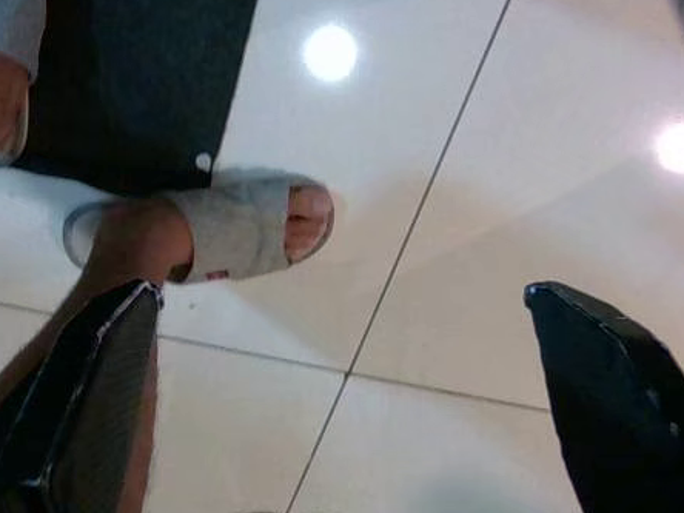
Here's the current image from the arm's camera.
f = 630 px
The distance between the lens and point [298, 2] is 56 cm.
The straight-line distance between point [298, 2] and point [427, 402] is 53 cm.
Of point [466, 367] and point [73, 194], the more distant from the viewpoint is point [466, 367].
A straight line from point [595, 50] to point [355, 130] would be 25 cm long.
